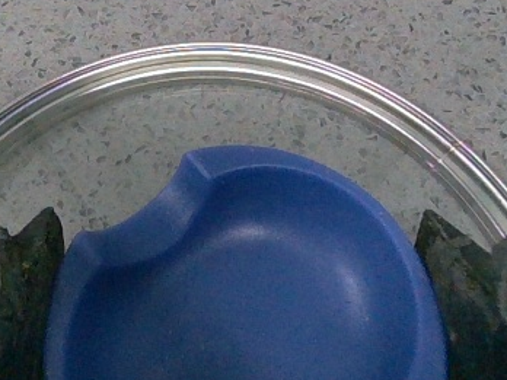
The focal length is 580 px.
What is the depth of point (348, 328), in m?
0.087
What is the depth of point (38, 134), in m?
0.159
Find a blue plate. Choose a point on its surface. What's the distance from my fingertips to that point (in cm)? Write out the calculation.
Where the fingertips would meet: pixel (231, 249), depth ≈ 10.2 cm
Blue plate: pixel (249, 322), depth ≈ 9.1 cm
Forward = object depth − fingertip depth = 9.1 − 10.2 = -1.1 cm
Right of the fingertips ≈ 0.2 cm
Down from the fingertips ≈ 0.9 cm
Distance = √(forward² + right² + down²) = √((-1.1)² + 0.2² + 0.9²) = 1.4 cm
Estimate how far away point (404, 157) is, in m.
0.154
